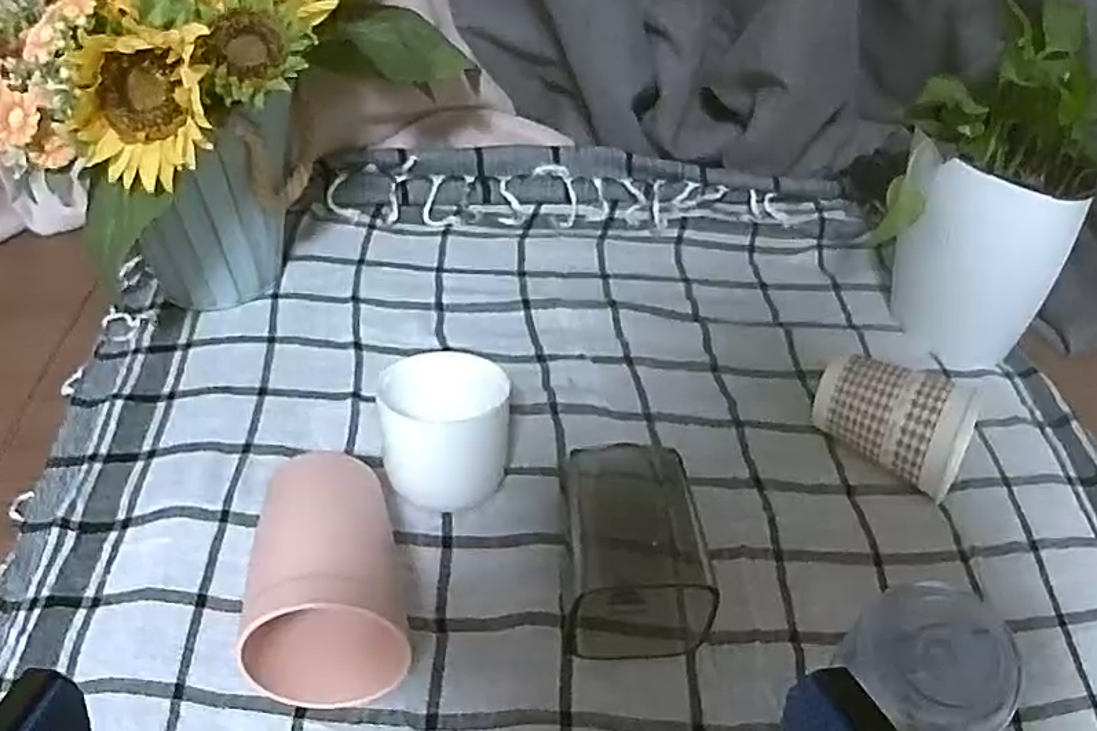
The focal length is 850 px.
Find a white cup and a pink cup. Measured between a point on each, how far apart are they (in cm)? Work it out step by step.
White cup: pixel (445, 424), depth ≈ 40.4 cm
Pink cup: pixel (322, 583), depth ≈ 33.4 cm
Offset in the image plane ≈ 8.1 cm
Depth offset = 40.4 - 33.4 = 7.0 cm
Distance = √(offset in the image plane² + depth offset²) = √(8.1² + 7.0²) = 10.7 cm
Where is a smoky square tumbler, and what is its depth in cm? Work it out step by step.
Pixel: (639, 551)
Edge pixels: (639, 445), (641, 658)
Size in pixels = √((641 - 639)² + (658 - 445)²) = 213 px
Real size ≈ 10.6 cm
Distance from the camera = focal length × real size / size in pixels = 850 × 10.6 / 213 = 42.3 cm
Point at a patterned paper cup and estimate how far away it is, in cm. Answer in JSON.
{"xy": [899, 417], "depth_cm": 42.7}
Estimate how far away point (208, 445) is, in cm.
49.4
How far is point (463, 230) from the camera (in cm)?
66.4
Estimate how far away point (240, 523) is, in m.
0.45
